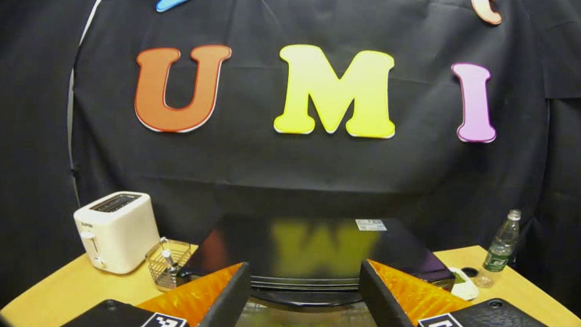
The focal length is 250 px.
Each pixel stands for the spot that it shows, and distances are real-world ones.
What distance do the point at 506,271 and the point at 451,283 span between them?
0.366 m

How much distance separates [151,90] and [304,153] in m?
0.478

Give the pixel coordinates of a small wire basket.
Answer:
(169,261)

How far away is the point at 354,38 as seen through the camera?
61.4 centimetres

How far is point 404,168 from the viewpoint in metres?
0.603

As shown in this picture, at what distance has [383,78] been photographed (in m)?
0.603

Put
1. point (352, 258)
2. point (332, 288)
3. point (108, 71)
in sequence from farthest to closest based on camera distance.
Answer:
point (108, 71), point (352, 258), point (332, 288)

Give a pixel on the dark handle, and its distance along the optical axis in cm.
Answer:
(306, 299), 19.5 cm

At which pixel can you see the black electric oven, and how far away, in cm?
(313, 246), 29.8 cm

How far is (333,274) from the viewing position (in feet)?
0.761

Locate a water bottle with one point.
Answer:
[500, 249]

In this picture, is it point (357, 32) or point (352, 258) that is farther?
point (357, 32)

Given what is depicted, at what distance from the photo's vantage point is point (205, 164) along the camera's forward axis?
0.616 metres

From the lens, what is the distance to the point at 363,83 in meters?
0.604

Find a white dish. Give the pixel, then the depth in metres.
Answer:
(461, 282), 0.360 metres

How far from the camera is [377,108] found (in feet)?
1.990

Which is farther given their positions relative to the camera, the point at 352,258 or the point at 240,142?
the point at 240,142

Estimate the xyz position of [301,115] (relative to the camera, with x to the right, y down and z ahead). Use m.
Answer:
(0.027, -0.134, 0.610)

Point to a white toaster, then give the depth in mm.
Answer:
(116,232), 388 mm

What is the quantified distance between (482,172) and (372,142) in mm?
385

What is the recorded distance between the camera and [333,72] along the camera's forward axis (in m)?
0.606

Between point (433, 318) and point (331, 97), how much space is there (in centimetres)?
60.3

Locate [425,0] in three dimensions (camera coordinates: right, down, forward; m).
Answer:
(0.436, -0.620, 0.566)
